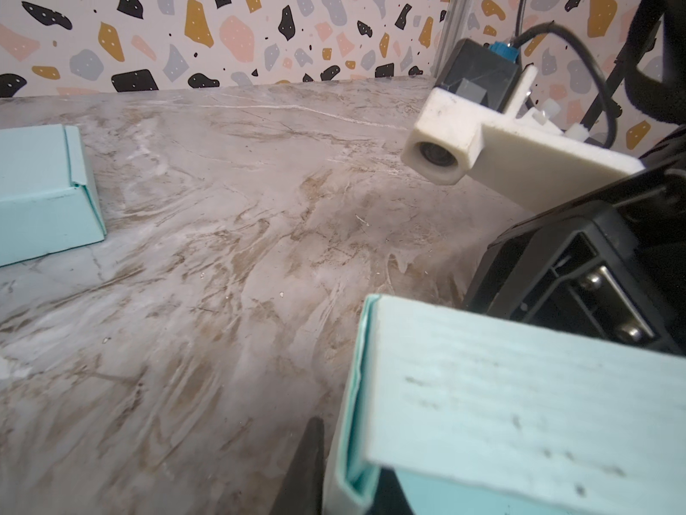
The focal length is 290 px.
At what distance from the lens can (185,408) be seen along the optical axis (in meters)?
0.144

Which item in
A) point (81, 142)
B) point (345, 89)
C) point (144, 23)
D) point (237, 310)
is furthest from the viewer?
point (345, 89)

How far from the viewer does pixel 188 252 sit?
0.720 ft

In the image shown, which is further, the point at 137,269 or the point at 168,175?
the point at 168,175

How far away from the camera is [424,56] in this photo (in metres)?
0.722

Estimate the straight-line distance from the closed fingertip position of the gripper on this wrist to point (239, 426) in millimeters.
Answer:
74

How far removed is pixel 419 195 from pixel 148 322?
267 mm

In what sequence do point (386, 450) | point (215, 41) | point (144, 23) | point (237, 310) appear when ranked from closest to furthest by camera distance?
point (386, 450), point (237, 310), point (144, 23), point (215, 41)

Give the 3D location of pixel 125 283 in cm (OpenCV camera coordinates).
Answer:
(-14.7, 1.6, 19.3)

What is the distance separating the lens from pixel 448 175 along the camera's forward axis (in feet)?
0.473

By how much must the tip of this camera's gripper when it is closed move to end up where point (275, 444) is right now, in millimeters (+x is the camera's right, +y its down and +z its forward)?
(-31, 30, 46)

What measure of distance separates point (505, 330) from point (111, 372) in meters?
0.188

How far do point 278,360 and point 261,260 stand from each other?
81 millimetres

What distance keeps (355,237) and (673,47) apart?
0.196m

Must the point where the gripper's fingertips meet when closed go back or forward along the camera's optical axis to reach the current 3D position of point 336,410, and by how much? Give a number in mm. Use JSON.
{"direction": "forward", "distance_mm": 60}

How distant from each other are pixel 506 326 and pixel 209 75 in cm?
59.2

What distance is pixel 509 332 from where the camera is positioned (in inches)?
2.57

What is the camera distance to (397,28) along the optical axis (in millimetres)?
645

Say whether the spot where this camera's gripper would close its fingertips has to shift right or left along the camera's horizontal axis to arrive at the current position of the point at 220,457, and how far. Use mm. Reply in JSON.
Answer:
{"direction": "left", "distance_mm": 55}

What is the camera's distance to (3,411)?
5.24 inches

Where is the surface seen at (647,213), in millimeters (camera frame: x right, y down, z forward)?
(103, -14, 100)

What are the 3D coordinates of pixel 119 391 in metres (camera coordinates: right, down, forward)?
(-0.116, 0.065, 0.146)

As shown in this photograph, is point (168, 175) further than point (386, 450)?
Yes

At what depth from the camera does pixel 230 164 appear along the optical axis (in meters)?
0.319

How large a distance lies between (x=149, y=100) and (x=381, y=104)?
364 mm

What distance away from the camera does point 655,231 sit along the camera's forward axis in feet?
0.331
